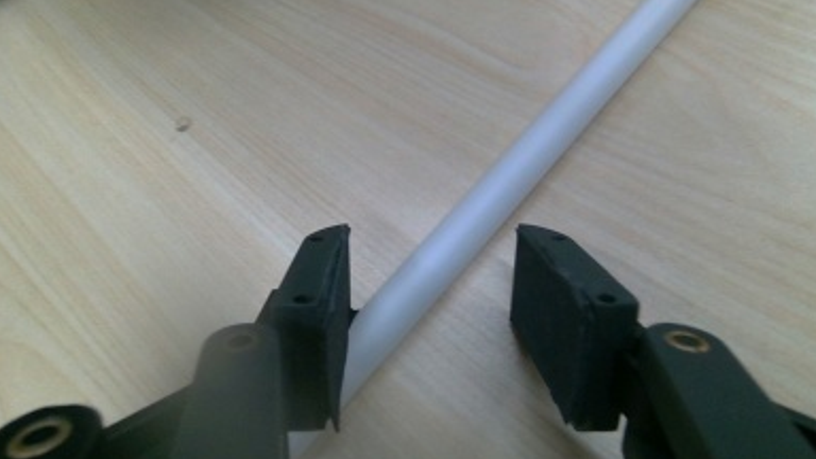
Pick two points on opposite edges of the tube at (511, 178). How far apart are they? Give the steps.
Actual span ~ 1.2 cm
Edge pixels: (495, 164), (527, 192)
Apparent span = sqrt((527 - 495)**2 + (192 - 164)**2) = 43 px
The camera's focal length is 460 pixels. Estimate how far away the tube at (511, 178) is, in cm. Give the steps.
Distance from the camera = focal length * actual span / apparent span = 460 * 1.2 / 43 = 12.8 cm
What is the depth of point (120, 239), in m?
0.140
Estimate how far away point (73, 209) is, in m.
0.148
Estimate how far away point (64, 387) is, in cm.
12.2
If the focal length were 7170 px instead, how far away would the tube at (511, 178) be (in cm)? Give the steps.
Distance from the camera = focal length * actual span / apparent span = 7170 * 1.2 / 43 = 200.1 cm
